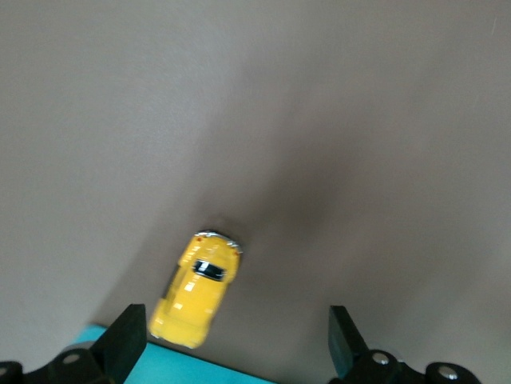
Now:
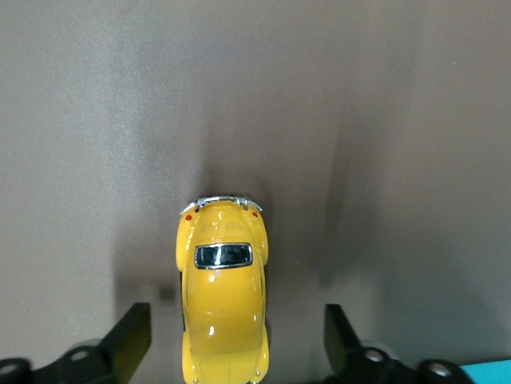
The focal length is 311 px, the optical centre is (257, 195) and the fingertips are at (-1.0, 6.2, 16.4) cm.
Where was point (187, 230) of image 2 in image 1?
[194, 246]
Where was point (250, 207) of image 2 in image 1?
[235, 248]
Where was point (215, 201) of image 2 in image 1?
[216, 236]
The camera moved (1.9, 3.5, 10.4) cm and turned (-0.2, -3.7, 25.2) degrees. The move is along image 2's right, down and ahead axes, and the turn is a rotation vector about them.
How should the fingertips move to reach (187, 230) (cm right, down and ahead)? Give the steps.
Same point in image 1: (194, 246)
Lens distortion: small
Corrected for the turn = (194, 246) rotated by (0.2, 3.7, -25.2) degrees = (241, 262)
Disparity in x = 241 - 187 = 54 px
Pixels from centre = 241 - 257 = -16 px
Depth = (focal length * move right - pixels from centre * move ahead) / disparity = (311 * 1.9 - (-16) * 10.4) / 54 = (590.9 - (-166.4)) / 54 = 757.3 / 54 = 14.0 cm
Right of the camera = (x - centre x) * depth / focal length = (187 - 257) * 14.0 / 311 = -3.2 cm
Down from the camera = (y - centre y) * depth / focal length = (230 - 195) * 14.0 / 311 = 1.6 cm
From the fingertips = (right, down, depth) - fingertips = (-3.2, 1.6, 14.0) - (-1.0, 6.2, 16.4) = (-2.2, -4.6, -2.4) cm
Between the fingers? no
